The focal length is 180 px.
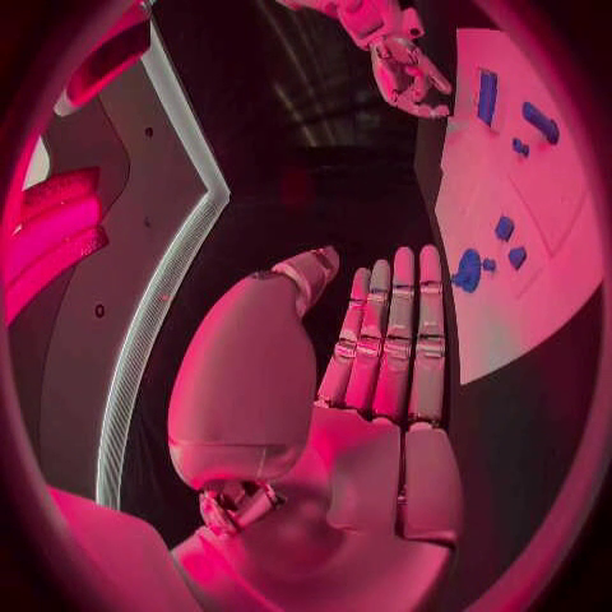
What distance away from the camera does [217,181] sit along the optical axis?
154.3 centimetres

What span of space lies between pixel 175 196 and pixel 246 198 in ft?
2.29

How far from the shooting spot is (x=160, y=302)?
3.984 feet

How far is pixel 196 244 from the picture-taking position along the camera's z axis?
1.49 meters

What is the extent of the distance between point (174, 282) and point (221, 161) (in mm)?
1148

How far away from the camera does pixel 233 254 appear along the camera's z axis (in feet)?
4.10

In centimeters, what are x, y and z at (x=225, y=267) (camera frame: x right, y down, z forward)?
(-63.5, -23.9, 123.1)

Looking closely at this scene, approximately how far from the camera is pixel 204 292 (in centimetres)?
120.9

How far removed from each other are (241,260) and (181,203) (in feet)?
2.88

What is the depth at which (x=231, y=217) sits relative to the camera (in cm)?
150.1

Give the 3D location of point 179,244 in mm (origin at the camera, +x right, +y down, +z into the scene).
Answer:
(-1196, -461, 1313)

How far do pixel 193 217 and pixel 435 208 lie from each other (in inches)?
73.24

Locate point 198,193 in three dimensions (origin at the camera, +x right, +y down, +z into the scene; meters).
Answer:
(-1.099, -0.910, 1.397)

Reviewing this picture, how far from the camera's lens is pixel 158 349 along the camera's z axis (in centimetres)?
118.8

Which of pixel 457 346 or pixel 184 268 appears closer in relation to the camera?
pixel 457 346

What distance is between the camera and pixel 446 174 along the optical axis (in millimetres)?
267

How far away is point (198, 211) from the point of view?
56.26 inches

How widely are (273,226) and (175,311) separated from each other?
3.496 feet

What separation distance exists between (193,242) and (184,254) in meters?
0.13
